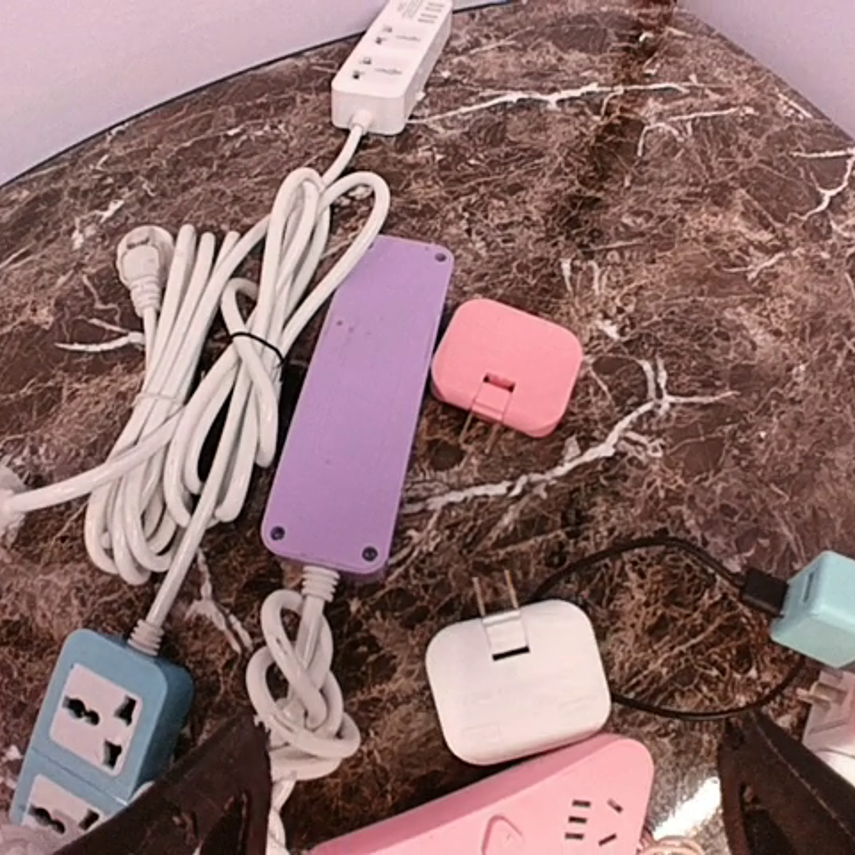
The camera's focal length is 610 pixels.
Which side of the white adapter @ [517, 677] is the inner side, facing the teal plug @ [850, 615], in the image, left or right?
Right.

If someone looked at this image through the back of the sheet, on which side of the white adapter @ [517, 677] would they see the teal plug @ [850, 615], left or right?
Left.

